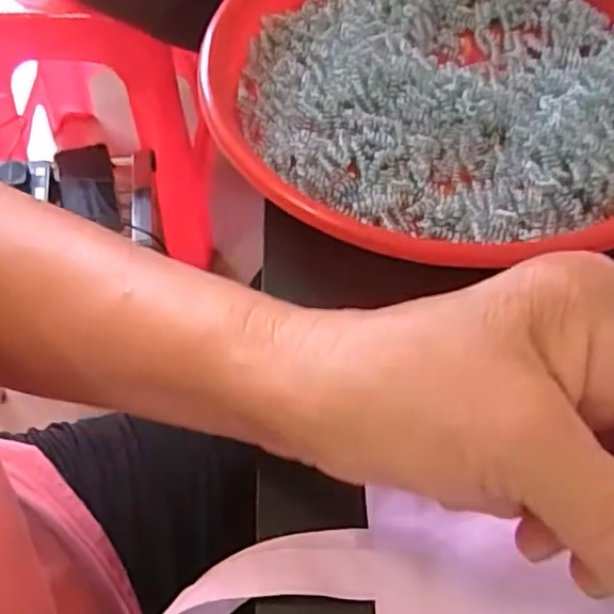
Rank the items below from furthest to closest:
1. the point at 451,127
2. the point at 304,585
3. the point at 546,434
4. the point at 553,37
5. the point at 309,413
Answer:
the point at 553,37 → the point at 451,127 → the point at 304,585 → the point at 309,413 → the point at 546,434

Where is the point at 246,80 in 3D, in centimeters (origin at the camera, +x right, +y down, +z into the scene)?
(-3.4, -11.6, 38.3)

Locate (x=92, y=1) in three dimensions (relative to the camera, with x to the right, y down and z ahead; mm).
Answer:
(-267, -371, 881)

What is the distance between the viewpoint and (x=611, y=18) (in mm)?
416

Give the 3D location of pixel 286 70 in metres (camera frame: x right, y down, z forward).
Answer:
(-0.013, -0.121, 0.386)

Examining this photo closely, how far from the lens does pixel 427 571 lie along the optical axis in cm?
24.5

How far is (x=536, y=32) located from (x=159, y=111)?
77.4 cm

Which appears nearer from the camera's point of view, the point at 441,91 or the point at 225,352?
the point at 225,352

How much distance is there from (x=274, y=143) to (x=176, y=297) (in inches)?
5.79

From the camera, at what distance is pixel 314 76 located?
37.9 centimetres

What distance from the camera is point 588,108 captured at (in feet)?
1.207

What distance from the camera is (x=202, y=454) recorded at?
46.4cm

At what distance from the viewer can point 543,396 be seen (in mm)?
172

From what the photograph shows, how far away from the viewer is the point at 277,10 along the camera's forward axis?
0.415 m

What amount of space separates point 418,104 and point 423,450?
229 millimetres

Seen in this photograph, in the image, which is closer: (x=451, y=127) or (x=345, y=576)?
(x=345, y=576)

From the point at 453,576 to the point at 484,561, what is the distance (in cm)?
1.2

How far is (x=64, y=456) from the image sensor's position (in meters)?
0.461

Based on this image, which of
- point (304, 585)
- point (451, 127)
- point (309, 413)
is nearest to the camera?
point (309, 413)

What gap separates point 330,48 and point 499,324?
0.821ft

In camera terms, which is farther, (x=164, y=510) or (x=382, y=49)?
(x=164, y=510)

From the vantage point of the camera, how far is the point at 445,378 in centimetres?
17.8

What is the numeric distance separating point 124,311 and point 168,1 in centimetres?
71.8
